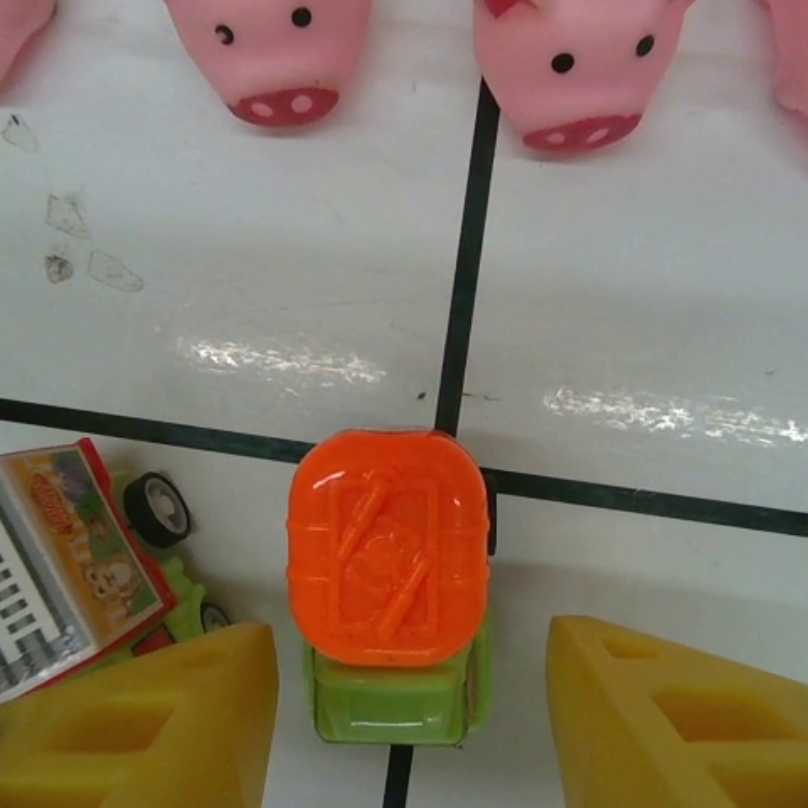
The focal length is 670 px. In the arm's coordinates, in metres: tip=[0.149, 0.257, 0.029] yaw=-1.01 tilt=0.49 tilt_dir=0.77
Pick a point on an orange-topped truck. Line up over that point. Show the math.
Orange-topped truck: at (389, 564)
Going straight down, the gripper lands at: (409, 656)
Gap right in the picture ~ -0.001 m
Gap up in the picture ~ 0.016 m
Picture right, in the arm's axes = (cos(yaw), sin(yaw)) = (cos(-1.01), sin(-1.01)) = (0.532, -0.847)
Picture up, in the arm's axes = (-sin(yaw), cos(yaw)) = (0.847, 0.532)
Move = gap right * picture right + gap up * picture up = -0.001 * (0.532, -0.847) + 0.016 * (0.847, 0.532) = (0.013, 0.009) m
Target = tip + move = (0.149, 0.257) + (0.013, 0.009) = (0.162, 0.266) m
Distance to move = sqrt(0.013**2 + 0.009**2) = 0.016 m
Already lined up (within 0.02 m)? 0.016 < 0.02, so yes
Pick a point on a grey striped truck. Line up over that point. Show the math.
Grey striped truck: at (9, 579)
Going straight down, the gripper lands at: (409, 656)
Gap right in the picture ~ -0.049 m
Gap up in the picture ~ 0.013 m
Picture right, in the arm's axes = (cos(yaw), sin(yaw)) = (cos(-1.01), sin(-1.01)) = (0.532, -0.847)
Picture up, in the arm's axes = (-sin(yaw), cos(yaw)) = (0.847, 0.532)
Move = gap right * picture right + gap up * picture up = -0.049 * (0.532, -0.847) + 0.013 * (0.847, 0.532) = (-0.015, 0.048) m
Target = tip + move = (0.149, 0.257) + (-0.015, 0.048) = (0.134, 0.305) m
Distance to move = sqrt((-0.015)**2 + 0.048**2) = 0.050 m
Already lined up (within 0.02 m)? 0.050 >= 0.02, so no
